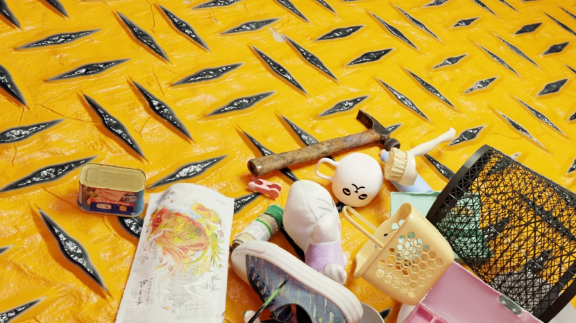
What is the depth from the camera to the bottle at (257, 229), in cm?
101.2
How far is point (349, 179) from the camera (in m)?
1.094
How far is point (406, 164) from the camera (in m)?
1.159
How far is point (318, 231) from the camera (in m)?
0.944
